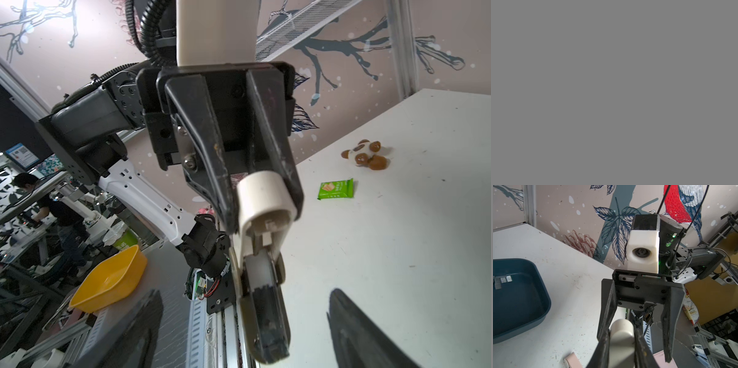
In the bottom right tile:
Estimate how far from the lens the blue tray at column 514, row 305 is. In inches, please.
About 13.9 inches.

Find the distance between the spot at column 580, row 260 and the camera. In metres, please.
About 0.631 metres.

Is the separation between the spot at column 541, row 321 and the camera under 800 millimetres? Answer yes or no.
Yes.

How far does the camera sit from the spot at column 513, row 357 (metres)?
About 0.283 metres.

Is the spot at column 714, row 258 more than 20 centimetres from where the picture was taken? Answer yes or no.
Yes.

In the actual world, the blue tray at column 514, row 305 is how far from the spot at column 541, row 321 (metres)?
About 0.103 metres.

